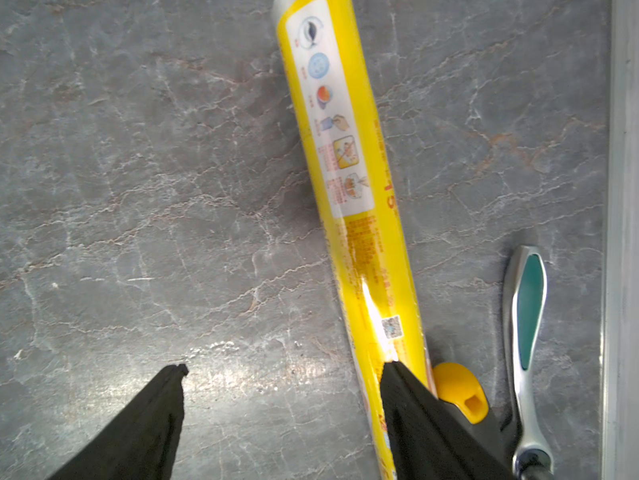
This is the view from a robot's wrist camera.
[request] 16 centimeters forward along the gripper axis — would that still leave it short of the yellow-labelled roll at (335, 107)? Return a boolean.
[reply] false
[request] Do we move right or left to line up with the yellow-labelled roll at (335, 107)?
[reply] right
